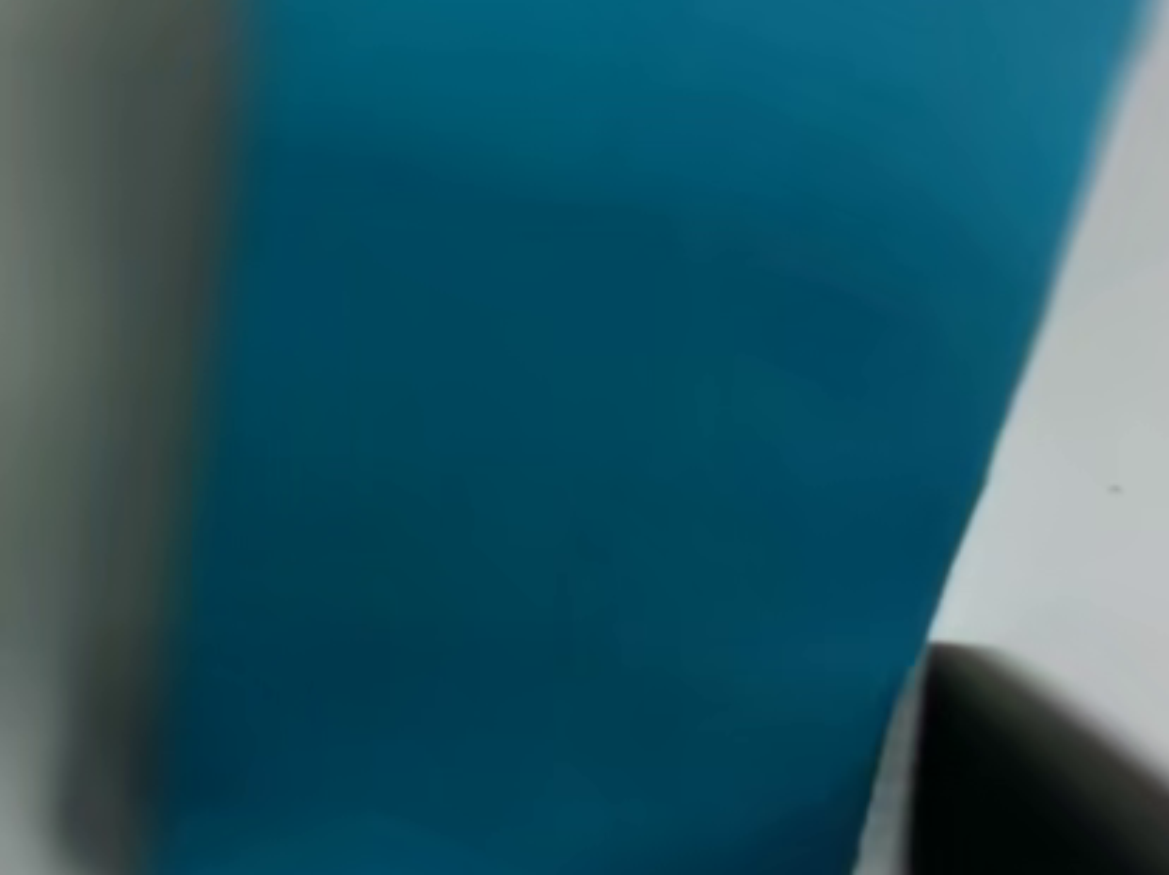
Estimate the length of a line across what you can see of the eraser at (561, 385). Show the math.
True size: about 5.4 cm
Edge pixels: (219, 348), (996, 433)
Apparent size = sqrt((996 - 219)^2 + (433 - 348)^2) = 782 px
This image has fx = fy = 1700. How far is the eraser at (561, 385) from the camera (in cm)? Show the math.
Depth = focal length * true size / apparent size = 1700 * 5.4 / 782 = 11.7 cm
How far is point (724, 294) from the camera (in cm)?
11.5
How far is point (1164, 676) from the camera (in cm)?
14.4
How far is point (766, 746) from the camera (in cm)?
12.2
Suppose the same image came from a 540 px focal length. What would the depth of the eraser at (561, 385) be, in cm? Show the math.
Depth = focal length * true size / apparent size = 540 * 5.4 / 782 = 3.7 cm
